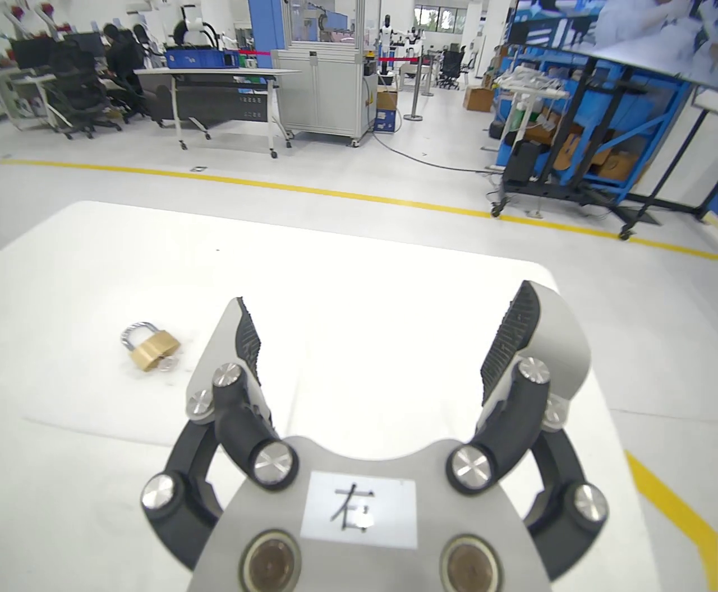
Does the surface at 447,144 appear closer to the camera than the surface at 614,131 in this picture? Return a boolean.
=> false
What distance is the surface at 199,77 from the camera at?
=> 2.56m, roughly.
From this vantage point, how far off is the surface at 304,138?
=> 3.24m from the camera.
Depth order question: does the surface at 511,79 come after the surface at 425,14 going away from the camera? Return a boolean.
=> false
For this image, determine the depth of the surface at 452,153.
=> It's roughly 3.17m from the lens.
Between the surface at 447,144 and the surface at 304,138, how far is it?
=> 1.80m
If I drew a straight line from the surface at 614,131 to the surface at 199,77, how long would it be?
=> roughly 3.84m
